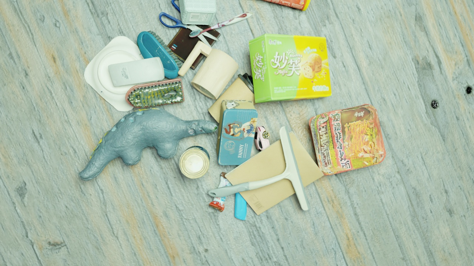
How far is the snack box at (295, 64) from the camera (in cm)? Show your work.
Opposite edges: (250, 68), (329, 68)
Actual size across the view ~ 19.8 cm
Size in pixels = 329 - 250 = 79 px
Focal length ~ 340 px
Depth = focal length * actual size / size in pixels = 340 * 19.8 / 79 = 85.2 cm
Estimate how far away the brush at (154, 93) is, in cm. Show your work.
Opposite edges: (125, 99), (182, 89)
Actual size across the view ~ 14.8 cm
Size in pixels = sqrt((182 - 125)**2 + (99 - 89)**2) = 58 px
Depth = focal length * actual size / size in pixels = 340 * 14.8 / 58 = 86.8 cm
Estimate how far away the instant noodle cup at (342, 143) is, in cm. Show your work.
Opposite edges: (314, 147), (381, 132)
Actual size across the view ~ 18.6 cm
Size in pixels = sqrt((381 - 314)**2 + (147 - 132)**2) = 69 px
Depth = focal length * actual size / size in pixels = 340 * 18.6 / 69 = 91.7 cm
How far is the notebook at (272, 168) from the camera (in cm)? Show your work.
Opposite edges: (241, 195), (307, 152)
Actual size across the view ~ 20.6 cm
Size in pixels = sqrt((307 - 241)**2 + (195 - 152)**2) = 79 px
Depth = focal length * actual size / size in pixels = 340 * 20.6 / 79 = 88.7 cm
